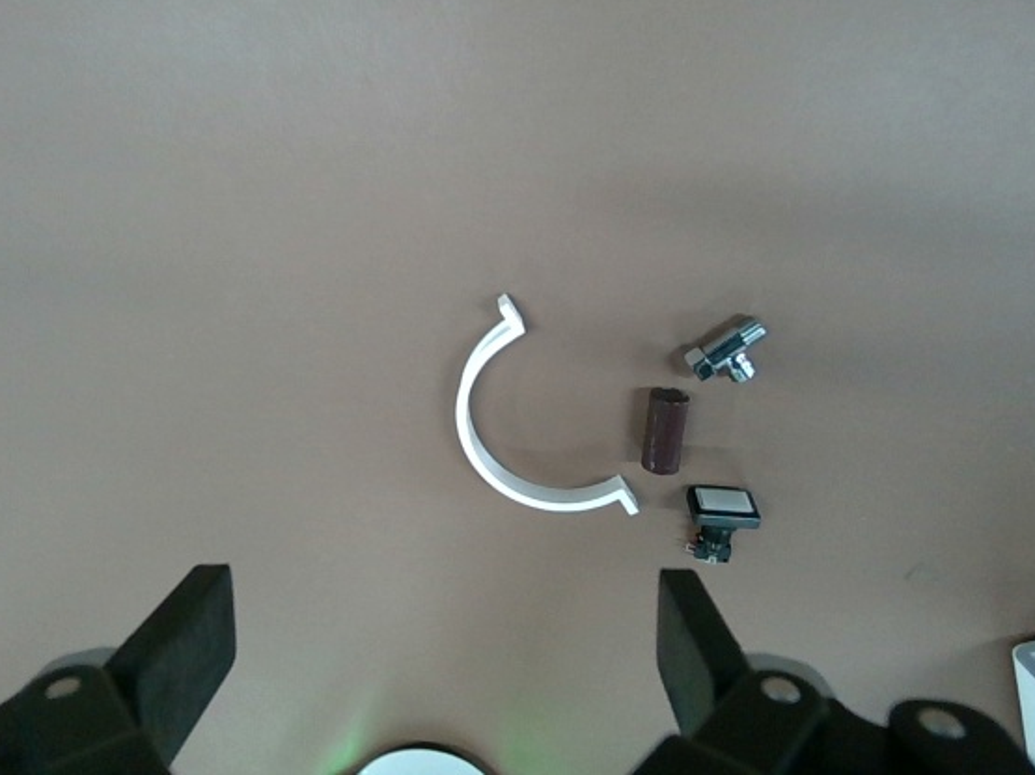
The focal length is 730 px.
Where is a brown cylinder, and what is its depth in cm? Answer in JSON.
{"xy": [662, 427], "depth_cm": 54.3}
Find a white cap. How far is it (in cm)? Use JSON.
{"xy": [718, 511], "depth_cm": 55.3}
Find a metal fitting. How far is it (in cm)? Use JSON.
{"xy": [728, 349], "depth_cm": 52.5}
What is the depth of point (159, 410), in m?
0.584
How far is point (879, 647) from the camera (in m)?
0.619
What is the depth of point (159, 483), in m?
0.605
